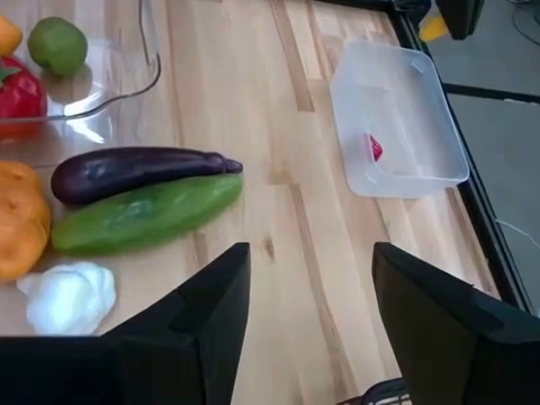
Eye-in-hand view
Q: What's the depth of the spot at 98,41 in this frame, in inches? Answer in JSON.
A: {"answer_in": 15.7}
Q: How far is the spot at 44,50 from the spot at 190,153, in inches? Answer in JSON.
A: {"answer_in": 6.1}
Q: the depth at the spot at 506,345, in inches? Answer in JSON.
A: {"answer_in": 2.1}
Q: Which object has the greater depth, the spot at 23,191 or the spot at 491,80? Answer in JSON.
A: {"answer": "spot at 491,80"}
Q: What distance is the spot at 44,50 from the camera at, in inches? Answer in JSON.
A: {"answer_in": 13.0}
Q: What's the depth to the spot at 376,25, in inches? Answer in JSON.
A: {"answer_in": 22.1}
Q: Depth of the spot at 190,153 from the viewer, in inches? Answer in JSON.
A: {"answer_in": 13.8}
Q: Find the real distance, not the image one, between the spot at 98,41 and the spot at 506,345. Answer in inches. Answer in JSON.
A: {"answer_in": 17.9}
